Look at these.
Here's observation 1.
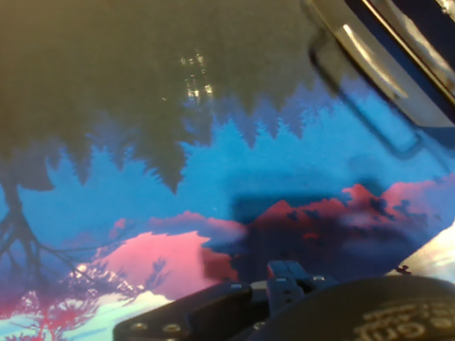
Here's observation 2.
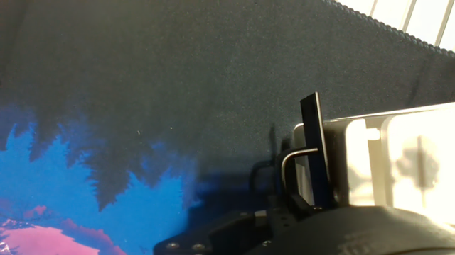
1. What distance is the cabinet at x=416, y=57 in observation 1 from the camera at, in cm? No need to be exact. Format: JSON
{"estimate_cm": 26}
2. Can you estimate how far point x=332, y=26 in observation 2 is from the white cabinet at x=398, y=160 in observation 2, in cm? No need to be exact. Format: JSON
{"estimate_cm": 24}
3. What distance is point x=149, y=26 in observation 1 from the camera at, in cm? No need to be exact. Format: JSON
{"estimate_cm": 40}
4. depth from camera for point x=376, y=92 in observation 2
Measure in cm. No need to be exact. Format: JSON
{"estimate_cm": 37}
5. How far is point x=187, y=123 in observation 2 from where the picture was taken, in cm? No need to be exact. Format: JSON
{"estimate_cm": 36}
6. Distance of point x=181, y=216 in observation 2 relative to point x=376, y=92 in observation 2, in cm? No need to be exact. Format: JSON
{"estimate_cm": 26}
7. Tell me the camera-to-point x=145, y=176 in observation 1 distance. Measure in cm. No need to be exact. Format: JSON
{"estimate_cm": 42}
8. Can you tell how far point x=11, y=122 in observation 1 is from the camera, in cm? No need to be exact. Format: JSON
{"estimate_cm": 41}
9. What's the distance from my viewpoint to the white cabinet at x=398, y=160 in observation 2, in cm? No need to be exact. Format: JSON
{"estimate_cm": 17}
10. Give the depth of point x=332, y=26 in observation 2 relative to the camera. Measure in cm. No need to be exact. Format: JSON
{"estimate_cm": 37}
